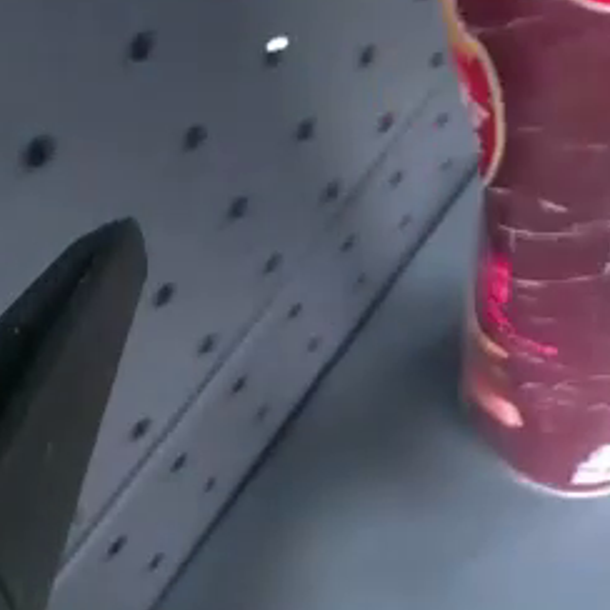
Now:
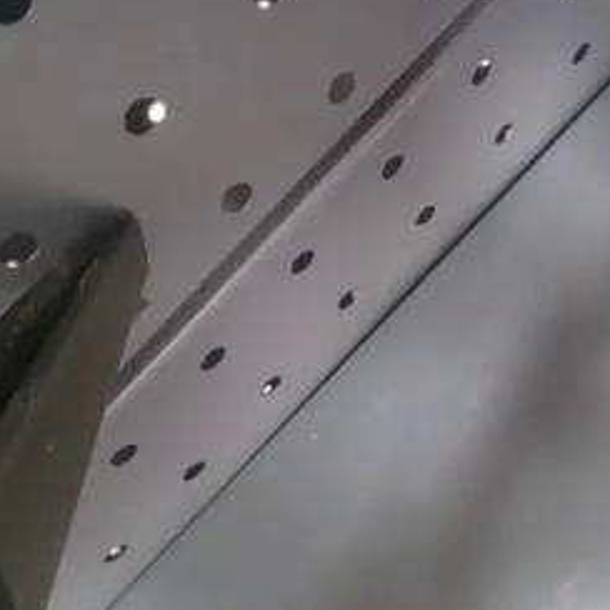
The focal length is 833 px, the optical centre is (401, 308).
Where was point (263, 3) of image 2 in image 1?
[163, 307]
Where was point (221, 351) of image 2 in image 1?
[123, 538]
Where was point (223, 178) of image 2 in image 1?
[135, 416]
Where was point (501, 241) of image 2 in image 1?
[318, 422]
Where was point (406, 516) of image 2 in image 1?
out of view
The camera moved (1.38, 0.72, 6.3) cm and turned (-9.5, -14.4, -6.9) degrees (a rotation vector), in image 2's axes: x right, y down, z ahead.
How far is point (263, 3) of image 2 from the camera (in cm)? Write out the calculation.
Same point in image 1: (163, 307)
Lens distortion: small
With the camera's turn undone = (163, 307) rotated by (9.5, 14.4, 6.9) degrees = (387, 154)
Shift in y = 154 - 3 = 151 px
Pixels from centre = 154 - 308 = -154 px
Depth = (focal length * move down - pixels from centre * move ahead) / shift = (833 * 0.72 - (-154) * 6.3) / 151 = (599.76 - (-970.2)) / 151 = 1569.96 / 151 = 10.4 cm
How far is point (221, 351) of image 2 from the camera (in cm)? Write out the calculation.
Same point in image 1: (123, 538)
Lens distortion: small
With the camera's turn undone = (123, 538) rotated by (9.5, 14.4, 6.9) degrees = (331, 366)
Shift in x = 331 - 221 = 110 px
Pixels from centre = 331 - 401 = -70 px
Depth = (focal length * move right - pixels from centre * move ahead) / shift = (833 * 1.38 - (-70) * 6.3) / 110 = (1149.54 - (-441)) / 110 = 1590.54 / 110 = 14.5 cm
